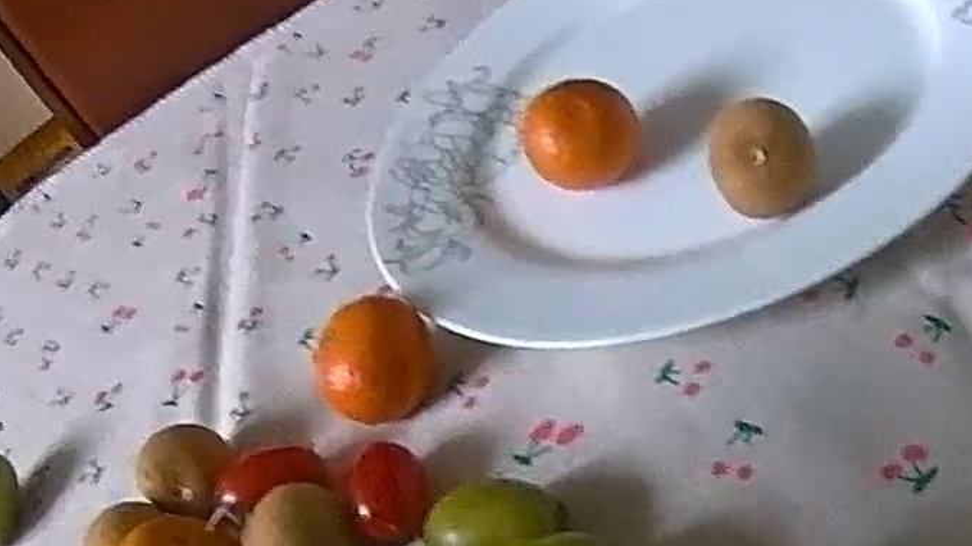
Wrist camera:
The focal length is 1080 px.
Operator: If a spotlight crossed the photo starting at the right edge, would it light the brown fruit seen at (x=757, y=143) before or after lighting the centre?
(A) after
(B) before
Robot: (B) before
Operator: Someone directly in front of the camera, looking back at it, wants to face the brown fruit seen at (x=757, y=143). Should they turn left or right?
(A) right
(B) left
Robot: (B) left
